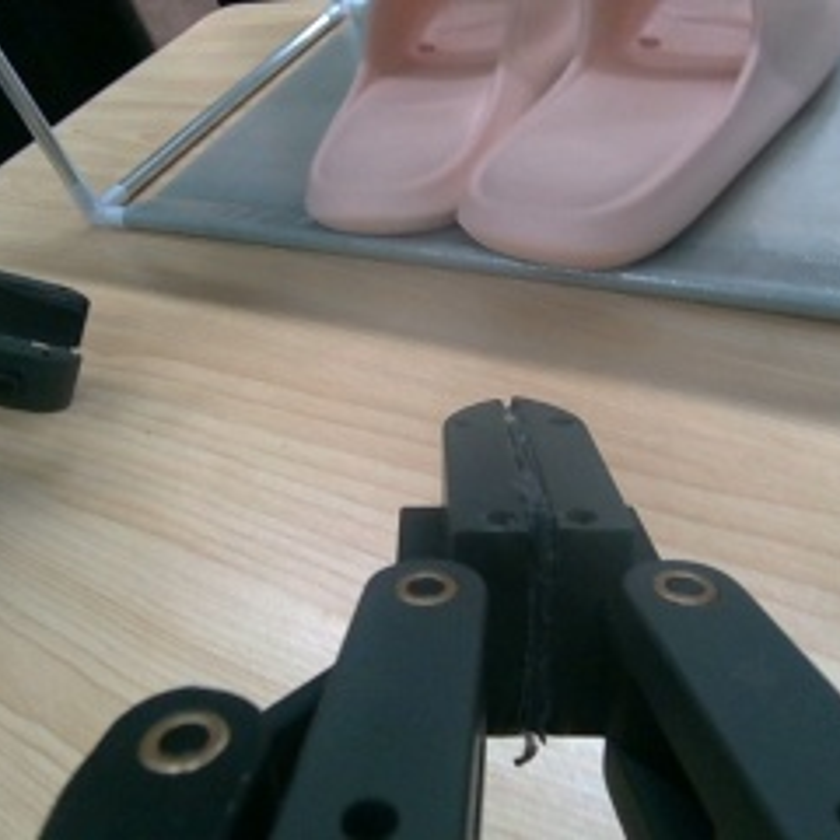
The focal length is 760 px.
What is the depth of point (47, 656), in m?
0.241
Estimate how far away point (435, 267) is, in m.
0.326
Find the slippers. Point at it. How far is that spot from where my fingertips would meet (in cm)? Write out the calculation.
Where the fingertips would meet: pixel (502, 462), depth ≈ 11.2 cm
Slippers: pixel (579, 134), depth ≈ 29.5 cm
Forward = object depth − fingertip depth = 29.5 − 11.2 = 18.3 cm
Right of the fingertips ≈ 4.4 cm
Down from the fingertips ≈ -11.7 cm
Total distance = √(forward² + right² + down²) = √(18.3² + 4.4² + (-11.7)²) = 22.2 cm
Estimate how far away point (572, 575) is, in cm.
7.9
